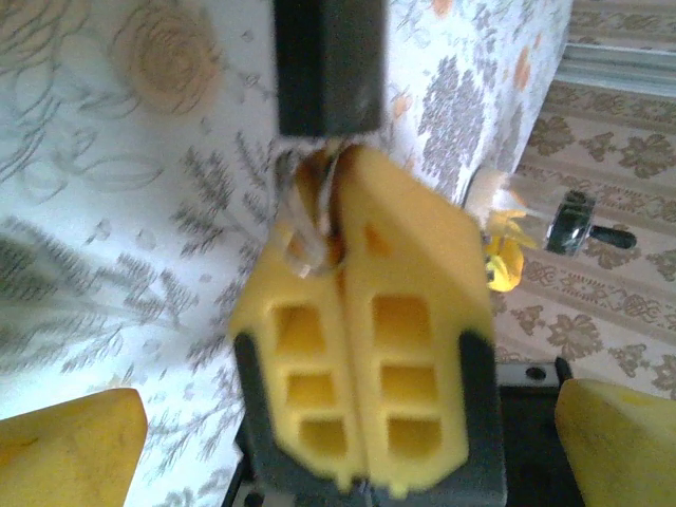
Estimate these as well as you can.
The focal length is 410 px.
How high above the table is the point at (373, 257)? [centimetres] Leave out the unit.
7.3
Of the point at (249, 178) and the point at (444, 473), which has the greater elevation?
point at (444, 473)
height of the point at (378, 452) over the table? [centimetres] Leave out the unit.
8.4
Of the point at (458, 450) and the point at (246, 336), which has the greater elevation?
point at (458, 450)
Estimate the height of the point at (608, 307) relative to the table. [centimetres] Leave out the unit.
18.1
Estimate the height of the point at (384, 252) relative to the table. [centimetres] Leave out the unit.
7.5
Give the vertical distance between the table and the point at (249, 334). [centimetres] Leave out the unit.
5.5
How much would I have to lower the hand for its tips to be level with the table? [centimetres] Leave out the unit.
7.1
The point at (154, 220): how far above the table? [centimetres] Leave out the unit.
0.0
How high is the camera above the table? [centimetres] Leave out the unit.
9.9
